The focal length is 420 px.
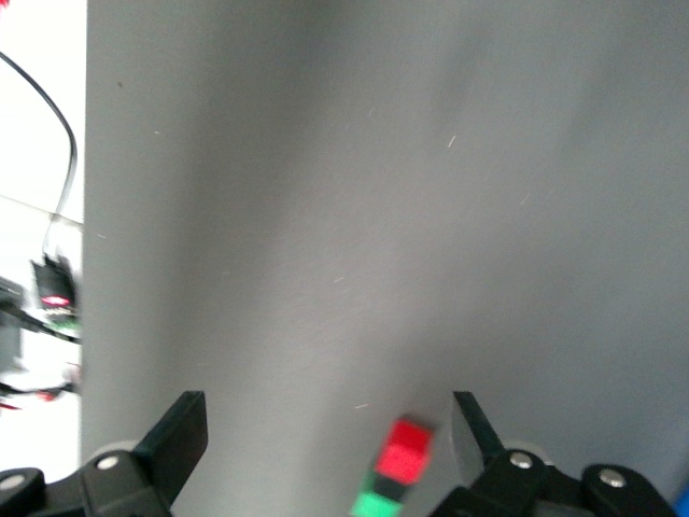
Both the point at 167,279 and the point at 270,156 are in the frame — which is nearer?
the point at 270,156

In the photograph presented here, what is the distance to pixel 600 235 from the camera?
0.303 m

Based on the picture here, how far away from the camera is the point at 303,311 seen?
1.245 feet

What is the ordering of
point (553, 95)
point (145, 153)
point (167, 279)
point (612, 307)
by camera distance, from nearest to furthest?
point (553, 95), point (612, 307), point (145, 153), point (167, 279)

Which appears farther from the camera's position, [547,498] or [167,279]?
[167,279]

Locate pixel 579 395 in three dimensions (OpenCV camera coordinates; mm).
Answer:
(197, 115, 349)

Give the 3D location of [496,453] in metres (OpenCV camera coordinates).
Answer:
(0.040, 0.052, 0.110)

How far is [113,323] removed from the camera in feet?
1.401

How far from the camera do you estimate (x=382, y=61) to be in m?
0.294

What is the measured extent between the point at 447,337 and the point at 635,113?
0.699 feet

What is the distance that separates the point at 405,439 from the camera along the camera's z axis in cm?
37.6

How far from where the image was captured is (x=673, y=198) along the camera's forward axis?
11.24 inches

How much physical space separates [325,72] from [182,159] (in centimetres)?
14.2

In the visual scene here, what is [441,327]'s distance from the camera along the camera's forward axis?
35.9cm

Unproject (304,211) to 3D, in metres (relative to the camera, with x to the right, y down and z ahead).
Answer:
(-0.036, -0.040, 0.344)

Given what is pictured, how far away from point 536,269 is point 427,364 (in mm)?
125

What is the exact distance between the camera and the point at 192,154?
347 millimetres

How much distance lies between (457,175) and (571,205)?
3.33 inches

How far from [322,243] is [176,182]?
0.138 m

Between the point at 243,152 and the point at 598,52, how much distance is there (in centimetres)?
26.0

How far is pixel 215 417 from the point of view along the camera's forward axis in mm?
444

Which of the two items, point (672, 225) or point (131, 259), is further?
point (131, 259)

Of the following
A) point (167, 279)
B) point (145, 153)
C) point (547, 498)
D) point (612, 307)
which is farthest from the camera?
point (167, 279)
